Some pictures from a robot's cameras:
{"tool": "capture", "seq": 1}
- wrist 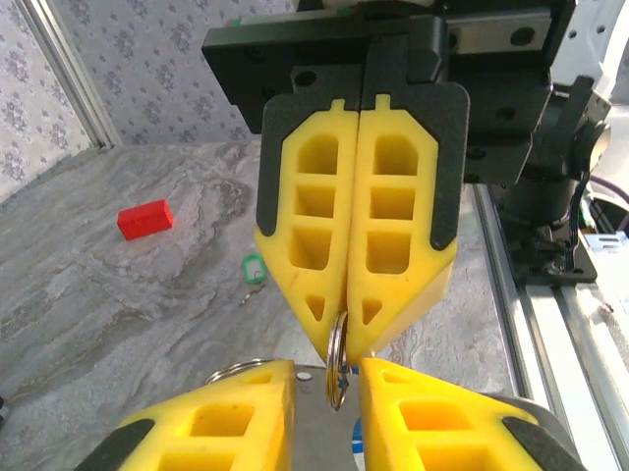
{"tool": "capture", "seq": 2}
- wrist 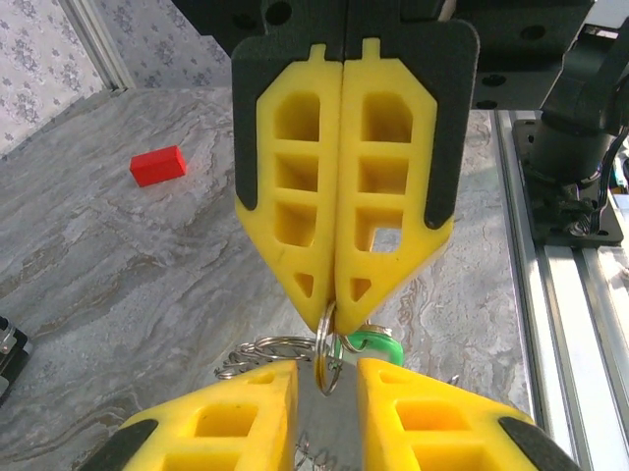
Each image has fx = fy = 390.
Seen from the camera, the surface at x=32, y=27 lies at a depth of 64.6 cm.
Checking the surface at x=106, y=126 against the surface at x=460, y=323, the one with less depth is the surface at x=460, y=323.
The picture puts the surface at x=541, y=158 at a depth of 37.4 cm.
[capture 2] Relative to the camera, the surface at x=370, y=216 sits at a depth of 8.8 cm.
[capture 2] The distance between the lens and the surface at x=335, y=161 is 8.5 cm.
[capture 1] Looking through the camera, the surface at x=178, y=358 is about 34.1 cm away.
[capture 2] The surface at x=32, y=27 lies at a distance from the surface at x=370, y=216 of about 82.4 cm.
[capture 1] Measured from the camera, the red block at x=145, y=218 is 48.4 cm away.
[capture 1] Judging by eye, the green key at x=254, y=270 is 41.4 cm from the camera.
